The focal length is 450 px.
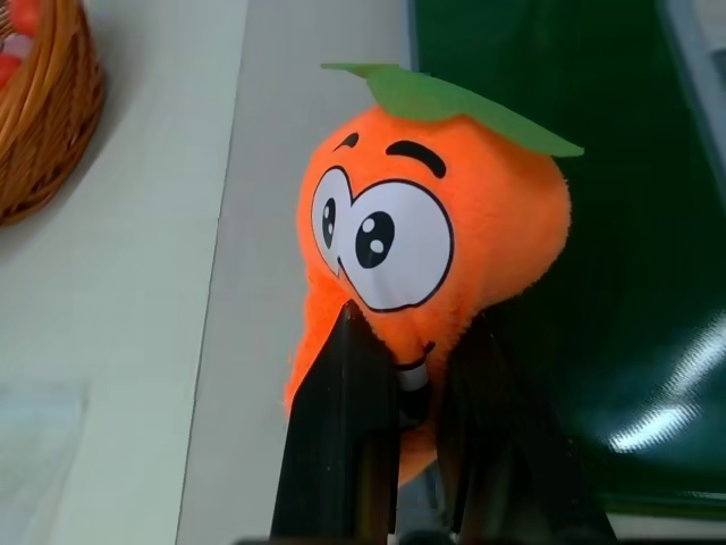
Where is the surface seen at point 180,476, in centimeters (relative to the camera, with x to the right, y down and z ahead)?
(-9.0, 10.0, 22.0)

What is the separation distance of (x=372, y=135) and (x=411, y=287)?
0.100 feet

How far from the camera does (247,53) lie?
308 millimetres

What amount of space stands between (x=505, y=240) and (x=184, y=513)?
216mm

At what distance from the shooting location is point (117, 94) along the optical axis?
13.80 inches

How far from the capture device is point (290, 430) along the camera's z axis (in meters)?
0.062

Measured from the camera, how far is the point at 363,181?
79 millimetres

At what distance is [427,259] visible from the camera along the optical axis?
70 millimetres

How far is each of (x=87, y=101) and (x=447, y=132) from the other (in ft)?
1.161

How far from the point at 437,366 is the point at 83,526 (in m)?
0.252

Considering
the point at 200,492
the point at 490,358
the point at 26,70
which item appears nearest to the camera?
the point at 490,358

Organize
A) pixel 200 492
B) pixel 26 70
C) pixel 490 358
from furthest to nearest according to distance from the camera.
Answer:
pixel 26 70, pixel 200 492, pixel 490 358

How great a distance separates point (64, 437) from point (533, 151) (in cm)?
29.6

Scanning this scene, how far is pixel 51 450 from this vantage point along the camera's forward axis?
0.842ft

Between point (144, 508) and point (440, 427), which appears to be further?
point (144, 508)

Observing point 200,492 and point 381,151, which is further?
point 200,492

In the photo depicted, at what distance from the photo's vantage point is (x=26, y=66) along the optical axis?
10.69 inches

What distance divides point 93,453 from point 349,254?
0.244 meters

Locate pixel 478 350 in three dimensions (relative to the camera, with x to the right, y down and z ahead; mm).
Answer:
(18, 12, 70)

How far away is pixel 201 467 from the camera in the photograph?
0.218 m

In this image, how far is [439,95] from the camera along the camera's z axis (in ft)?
0.256

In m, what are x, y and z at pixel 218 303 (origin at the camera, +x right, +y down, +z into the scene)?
(-0.080, 0.016, 0.247)

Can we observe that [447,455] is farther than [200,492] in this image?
No
